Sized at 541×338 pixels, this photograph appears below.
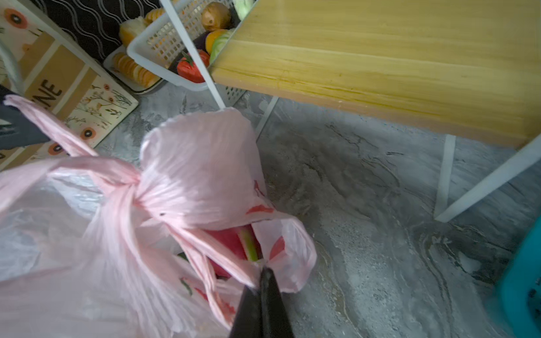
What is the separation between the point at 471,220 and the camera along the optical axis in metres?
0.285

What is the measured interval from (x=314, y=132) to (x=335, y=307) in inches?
9.40

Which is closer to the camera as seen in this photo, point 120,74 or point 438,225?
point 438,225

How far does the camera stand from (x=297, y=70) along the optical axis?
0.726ft

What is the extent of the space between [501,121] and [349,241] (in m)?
0.192

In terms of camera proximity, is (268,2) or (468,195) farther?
(268,2)

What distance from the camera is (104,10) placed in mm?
555

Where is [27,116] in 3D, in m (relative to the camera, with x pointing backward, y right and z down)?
(-0.131, -0.156, -0.032)

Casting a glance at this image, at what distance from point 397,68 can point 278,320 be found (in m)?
0.213

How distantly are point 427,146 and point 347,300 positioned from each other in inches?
9.21

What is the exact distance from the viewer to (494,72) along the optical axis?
0.178m

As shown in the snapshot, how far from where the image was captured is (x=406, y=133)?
0.348 meters

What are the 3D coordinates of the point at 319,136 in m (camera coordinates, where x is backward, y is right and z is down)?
(-0.374, 0.082, -0.052)

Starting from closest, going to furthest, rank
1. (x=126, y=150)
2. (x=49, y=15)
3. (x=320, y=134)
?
(x=320, y=134) → (x=126, y=150) → (x=49, y=15)

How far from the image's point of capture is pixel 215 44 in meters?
0.382

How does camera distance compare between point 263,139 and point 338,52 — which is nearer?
point 338,52

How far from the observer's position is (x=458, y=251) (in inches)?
10.78

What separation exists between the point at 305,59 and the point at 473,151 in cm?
27.6

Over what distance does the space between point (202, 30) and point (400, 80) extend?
49.9 centimetres

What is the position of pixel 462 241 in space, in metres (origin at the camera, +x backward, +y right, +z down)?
(-0.277, 0.227, 0.080)

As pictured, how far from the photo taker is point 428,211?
0.297 m

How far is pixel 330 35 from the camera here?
0.770 ft

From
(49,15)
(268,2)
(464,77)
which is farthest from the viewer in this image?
(49,15)
